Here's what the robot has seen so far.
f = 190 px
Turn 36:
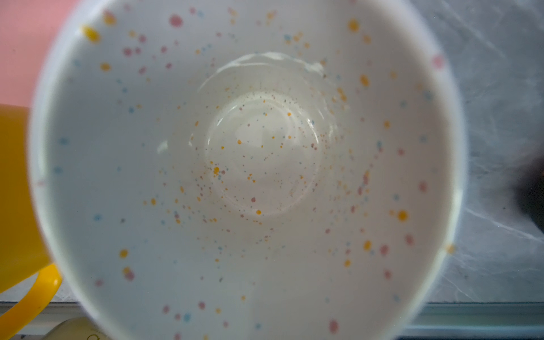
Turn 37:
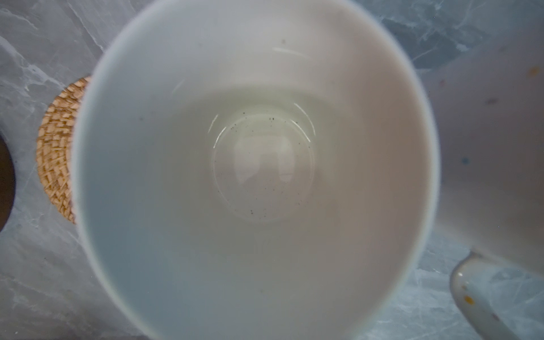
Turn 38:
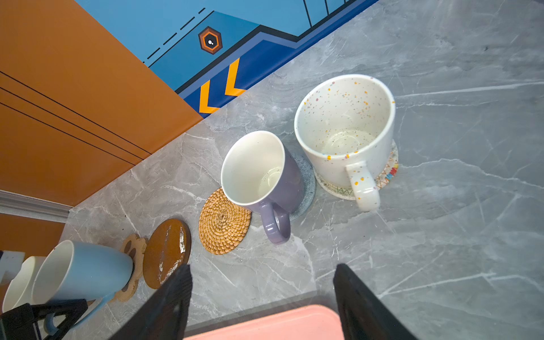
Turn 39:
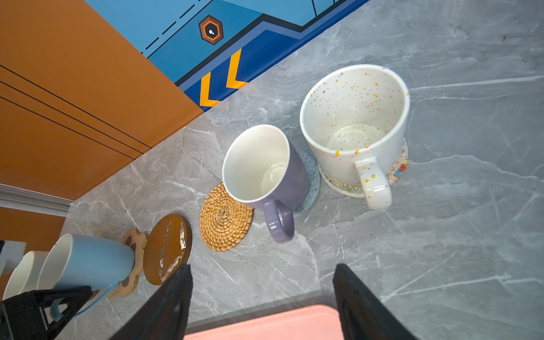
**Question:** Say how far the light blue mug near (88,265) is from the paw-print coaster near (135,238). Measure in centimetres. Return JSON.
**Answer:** {"estimate_cm": 9.3}

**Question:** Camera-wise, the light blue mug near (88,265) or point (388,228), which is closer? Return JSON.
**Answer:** {"estimate": "point (388,228)"}

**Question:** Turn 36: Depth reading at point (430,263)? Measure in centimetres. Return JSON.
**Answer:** {"estimate_cm": 3.9}

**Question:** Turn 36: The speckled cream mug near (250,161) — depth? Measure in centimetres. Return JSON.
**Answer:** {"estimate_cm": 12.5}

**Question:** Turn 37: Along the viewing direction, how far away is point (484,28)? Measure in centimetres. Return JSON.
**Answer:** {"estimate_cm": 14.0}

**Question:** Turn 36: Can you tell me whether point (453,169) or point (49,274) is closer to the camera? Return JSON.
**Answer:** {"estimate": "point (453,169)"}

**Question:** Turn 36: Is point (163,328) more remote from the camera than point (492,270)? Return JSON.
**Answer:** {"estimate": false}

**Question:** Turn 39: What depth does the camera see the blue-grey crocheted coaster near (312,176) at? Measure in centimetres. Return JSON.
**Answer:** {"estimate_cm": 26.4}

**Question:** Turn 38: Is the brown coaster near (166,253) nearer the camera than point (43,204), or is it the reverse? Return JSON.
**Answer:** {"estimate": "brown coaster near (166,253)"}

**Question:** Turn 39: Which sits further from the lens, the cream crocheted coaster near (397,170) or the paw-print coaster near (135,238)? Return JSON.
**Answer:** {"estimate": "paw-print coaster"}

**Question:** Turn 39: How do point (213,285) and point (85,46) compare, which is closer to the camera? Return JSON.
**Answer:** {"estimate": "point (213,285)"}

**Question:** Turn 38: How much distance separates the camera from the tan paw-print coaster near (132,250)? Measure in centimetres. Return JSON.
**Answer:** {"estimate_cm": 39.2}

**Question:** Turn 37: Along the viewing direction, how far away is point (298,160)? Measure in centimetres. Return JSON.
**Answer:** {"estimate_cm": 12.5}

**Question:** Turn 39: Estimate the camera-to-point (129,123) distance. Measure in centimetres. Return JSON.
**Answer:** {"estimate_cm": 48.2}

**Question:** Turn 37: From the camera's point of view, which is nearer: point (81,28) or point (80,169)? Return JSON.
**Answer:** {"estimate": "point (80,169)"}

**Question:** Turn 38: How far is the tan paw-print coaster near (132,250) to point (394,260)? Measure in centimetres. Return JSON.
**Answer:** {"estimate_cm": 45.6}

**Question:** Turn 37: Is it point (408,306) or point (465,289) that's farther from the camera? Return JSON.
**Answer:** {"estimate": "point (408,306)"}

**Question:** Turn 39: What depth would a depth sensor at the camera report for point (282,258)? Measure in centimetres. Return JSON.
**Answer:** {"estimate_cm": 24.7}

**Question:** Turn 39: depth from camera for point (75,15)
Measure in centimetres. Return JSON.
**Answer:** {"estimate_cm": 30.7}

